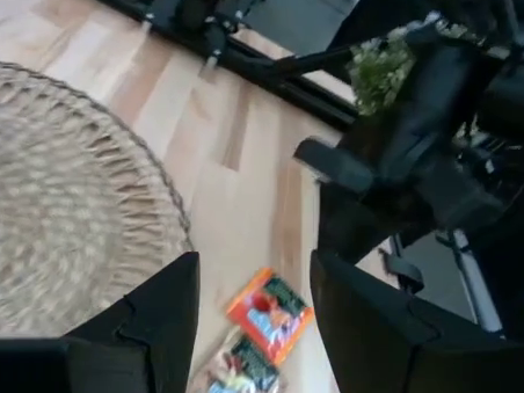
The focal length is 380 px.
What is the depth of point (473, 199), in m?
0.27
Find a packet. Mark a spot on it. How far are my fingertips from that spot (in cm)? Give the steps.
Where the fingertips would meet: at (258, 269), depth ≈ 11.0 cm
Packet: at (271, 312), depth ≈ 34.7 cm
Ahead = object depth − fingertip depth = 34.7 − 11.0 = 23.7 cm
Right of the fingertips ≈ 3.4 cm
Down from the fingertips ≈ 8.1 cm
Straight-line distance = √(ahead² + right² + down²) = √(23.7² + 3.4² + 8.1²) = 25.3 cm
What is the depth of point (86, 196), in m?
0.33
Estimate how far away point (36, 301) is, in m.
0.26
